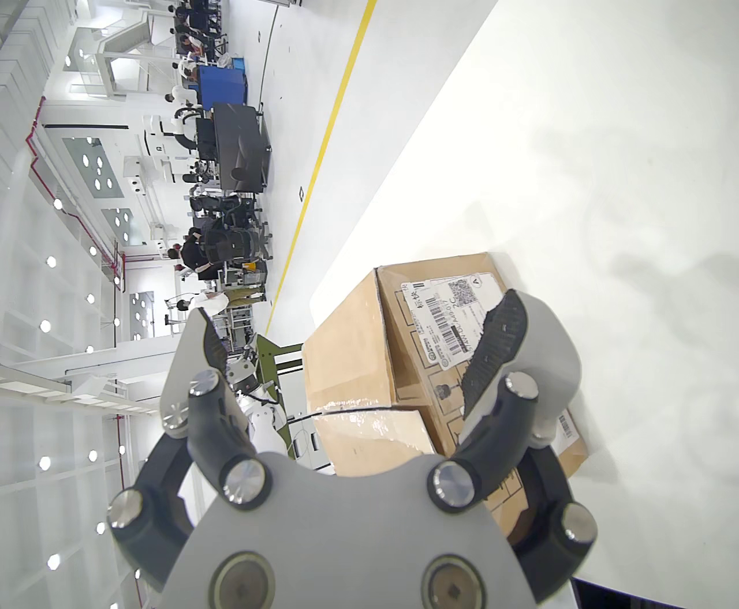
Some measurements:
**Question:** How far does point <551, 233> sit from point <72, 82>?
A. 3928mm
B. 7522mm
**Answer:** B.

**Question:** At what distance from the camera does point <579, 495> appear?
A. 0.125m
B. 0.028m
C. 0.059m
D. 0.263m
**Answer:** D.

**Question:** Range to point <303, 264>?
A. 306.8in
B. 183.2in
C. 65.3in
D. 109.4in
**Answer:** D.

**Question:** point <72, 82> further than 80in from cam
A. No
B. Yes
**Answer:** B.

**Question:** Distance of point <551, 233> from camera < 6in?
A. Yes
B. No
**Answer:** B.

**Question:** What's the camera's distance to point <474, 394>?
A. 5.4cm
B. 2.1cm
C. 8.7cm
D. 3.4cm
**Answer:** C.

